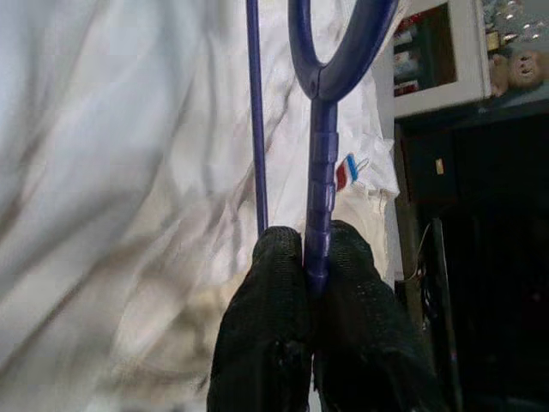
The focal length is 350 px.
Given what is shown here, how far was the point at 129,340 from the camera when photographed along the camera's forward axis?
0.138 metres

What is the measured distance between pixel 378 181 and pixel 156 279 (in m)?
0.329

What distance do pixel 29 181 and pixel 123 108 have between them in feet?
0.132

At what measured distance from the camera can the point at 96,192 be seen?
0.369ft

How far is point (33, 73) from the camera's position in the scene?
0.095 m

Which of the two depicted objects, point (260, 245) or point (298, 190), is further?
point (298, 190)

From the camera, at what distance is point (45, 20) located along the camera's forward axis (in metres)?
0.098

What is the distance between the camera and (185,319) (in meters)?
0.163

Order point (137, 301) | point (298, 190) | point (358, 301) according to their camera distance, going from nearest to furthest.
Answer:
point (358, 301)
point (137, 301)
point (298, 190)

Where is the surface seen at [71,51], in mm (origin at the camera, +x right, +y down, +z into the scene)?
(-62, -46, 105)

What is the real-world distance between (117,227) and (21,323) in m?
0.039

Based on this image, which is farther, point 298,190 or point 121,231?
point 298,190

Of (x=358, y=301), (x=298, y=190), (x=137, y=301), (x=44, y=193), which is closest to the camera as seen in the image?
(x=358, y=301)

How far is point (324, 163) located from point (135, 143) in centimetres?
8.2

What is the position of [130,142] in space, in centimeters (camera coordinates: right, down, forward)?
(-5.1, -2.1, 12.3)

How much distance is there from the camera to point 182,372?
0.167m

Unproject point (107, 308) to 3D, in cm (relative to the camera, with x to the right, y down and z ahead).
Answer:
(-6.0, 3.9, 12.5)

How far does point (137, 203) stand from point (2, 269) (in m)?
0.045

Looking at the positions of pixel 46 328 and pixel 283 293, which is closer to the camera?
pixel 283 293

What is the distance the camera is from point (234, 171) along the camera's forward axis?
194 mm

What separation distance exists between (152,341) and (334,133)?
12.6 cm

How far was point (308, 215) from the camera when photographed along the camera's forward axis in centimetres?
7.5

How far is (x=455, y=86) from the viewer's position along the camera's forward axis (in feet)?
3.553
